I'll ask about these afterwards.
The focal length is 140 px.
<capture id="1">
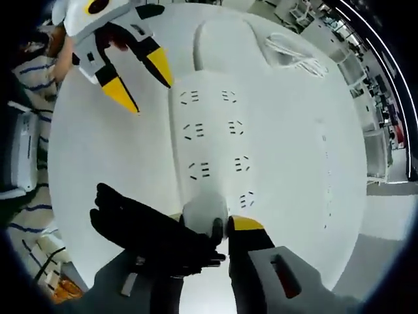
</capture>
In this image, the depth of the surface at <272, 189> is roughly 199 mm.
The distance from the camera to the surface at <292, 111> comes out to 226 mm.
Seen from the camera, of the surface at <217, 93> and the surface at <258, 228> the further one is the surface at <217, 93>.
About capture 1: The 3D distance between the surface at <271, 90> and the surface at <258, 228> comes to 239 mm.
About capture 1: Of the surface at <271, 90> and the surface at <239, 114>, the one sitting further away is the surface at <271, 90>.
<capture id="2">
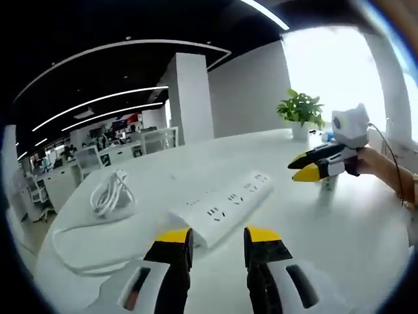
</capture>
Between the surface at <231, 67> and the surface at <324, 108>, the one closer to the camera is the surface at <324, 108>.
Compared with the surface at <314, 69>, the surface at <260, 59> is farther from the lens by 723 mm.
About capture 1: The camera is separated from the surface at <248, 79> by 217 mm.
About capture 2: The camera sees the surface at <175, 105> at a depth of 2684 mm.
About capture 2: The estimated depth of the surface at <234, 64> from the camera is 2621 mm.
